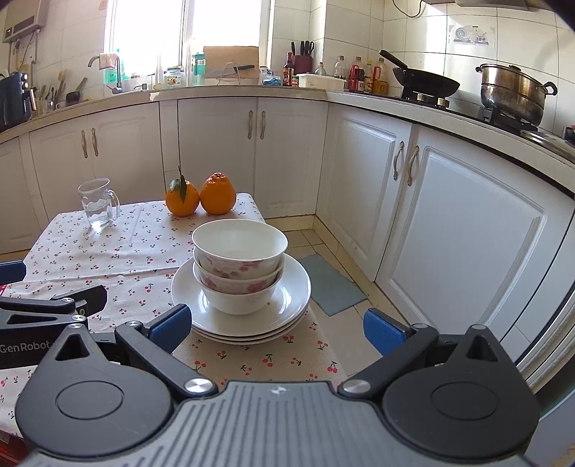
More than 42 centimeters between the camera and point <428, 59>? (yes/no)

yes

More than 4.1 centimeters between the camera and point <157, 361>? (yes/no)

yes

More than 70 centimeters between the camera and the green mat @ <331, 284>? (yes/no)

yes

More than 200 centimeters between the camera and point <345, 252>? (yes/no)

no

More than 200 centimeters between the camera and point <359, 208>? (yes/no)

no

